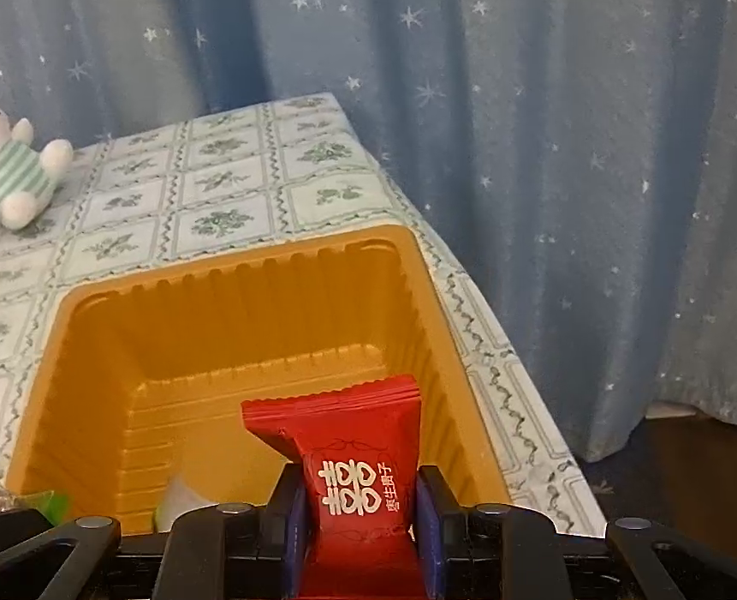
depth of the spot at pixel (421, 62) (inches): 32.0
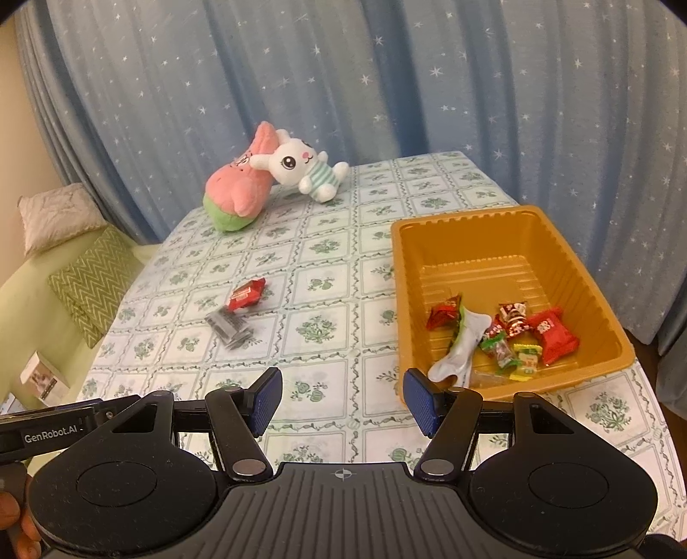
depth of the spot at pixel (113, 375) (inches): 16.6
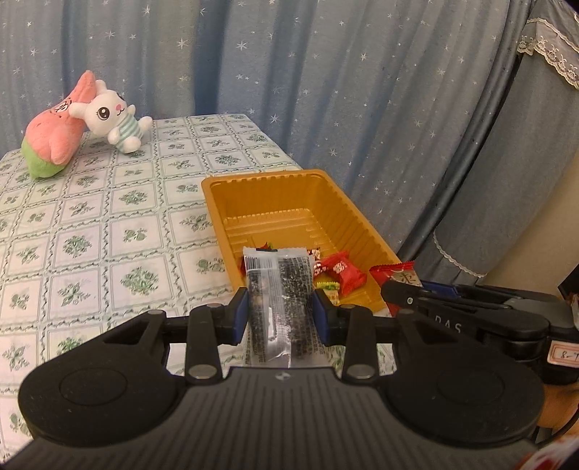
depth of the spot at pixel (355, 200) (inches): 50.9
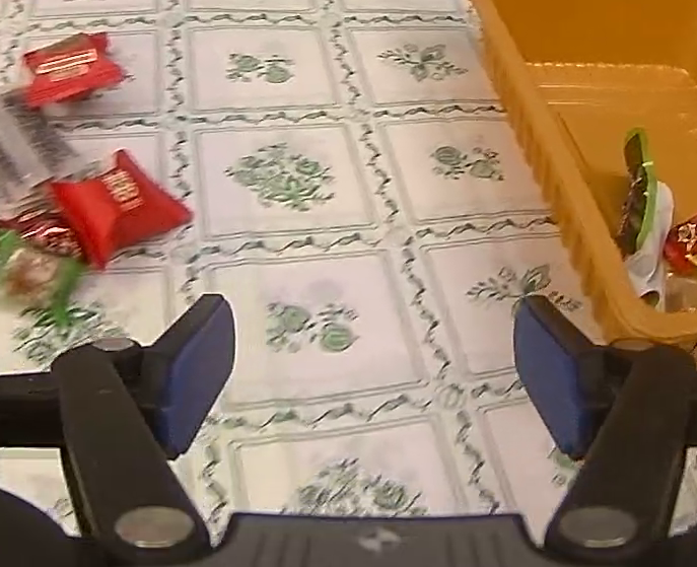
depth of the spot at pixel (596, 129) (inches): 17.1
